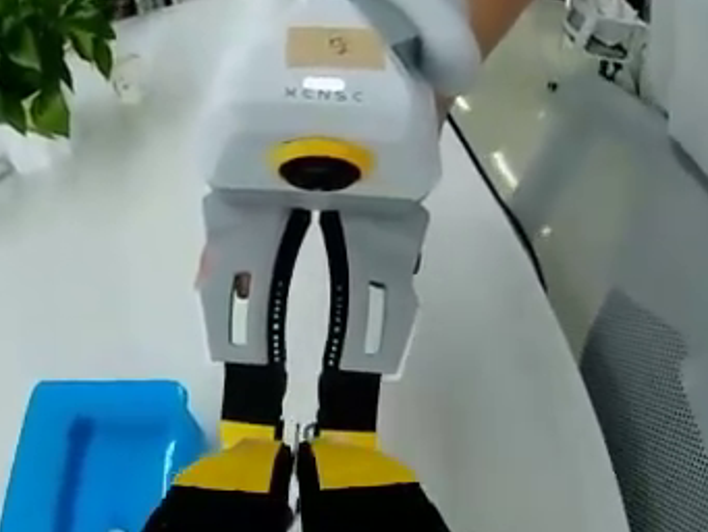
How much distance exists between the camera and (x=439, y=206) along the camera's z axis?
1.437ft

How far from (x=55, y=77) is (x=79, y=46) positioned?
5.6 cm

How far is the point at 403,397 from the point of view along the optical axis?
0.298m

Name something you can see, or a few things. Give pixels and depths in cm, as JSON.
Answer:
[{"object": "potted plant", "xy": [15, 52], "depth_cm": 36.4}]

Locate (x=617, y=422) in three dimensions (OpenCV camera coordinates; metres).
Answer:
(0.209, 0.122, 0.283)

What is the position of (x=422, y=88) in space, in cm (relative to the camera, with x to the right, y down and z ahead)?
(2.1, -5.1, 12.0)

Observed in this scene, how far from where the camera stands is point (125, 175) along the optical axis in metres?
0.521

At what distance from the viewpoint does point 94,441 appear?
26.7cm

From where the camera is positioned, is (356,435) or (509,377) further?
(509,377)

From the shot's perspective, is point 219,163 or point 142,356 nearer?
point 219,163

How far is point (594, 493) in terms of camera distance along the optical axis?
0.233 meters

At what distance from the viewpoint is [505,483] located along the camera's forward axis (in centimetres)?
24.9

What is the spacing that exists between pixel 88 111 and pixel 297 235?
0.788 meters

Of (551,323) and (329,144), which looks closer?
(329,144)

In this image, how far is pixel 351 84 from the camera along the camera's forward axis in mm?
101

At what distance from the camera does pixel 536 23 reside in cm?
348.9

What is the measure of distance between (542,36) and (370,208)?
3.988 m

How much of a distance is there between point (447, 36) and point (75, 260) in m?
0.447
